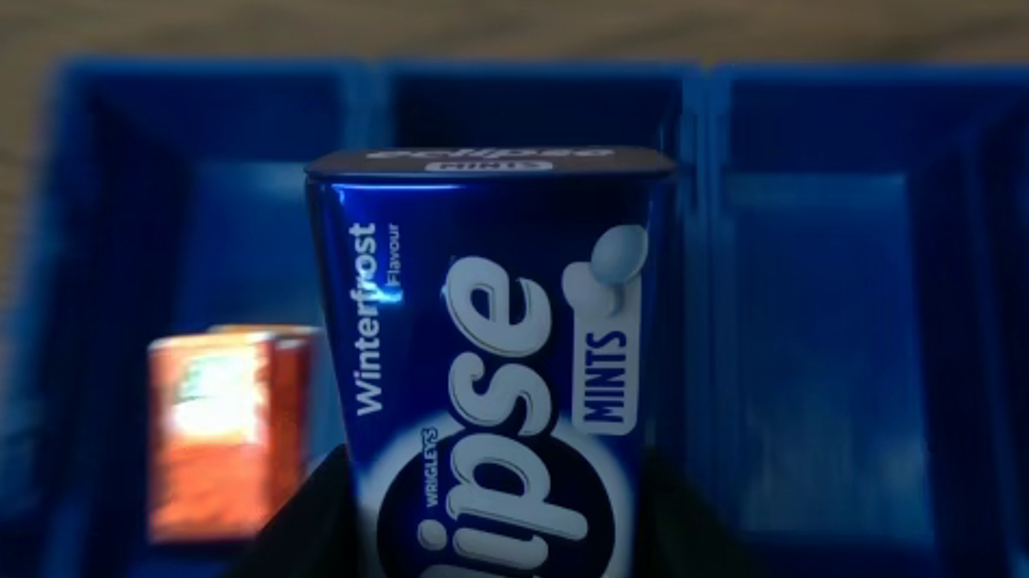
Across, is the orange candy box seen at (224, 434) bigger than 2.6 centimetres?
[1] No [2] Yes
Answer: [2] Yes
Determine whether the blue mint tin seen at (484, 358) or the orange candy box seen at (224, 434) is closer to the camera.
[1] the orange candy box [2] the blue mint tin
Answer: [2] the blue mint tin
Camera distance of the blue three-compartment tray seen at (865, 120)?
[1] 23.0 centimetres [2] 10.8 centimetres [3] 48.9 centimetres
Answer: [1] 23.0 centimetres
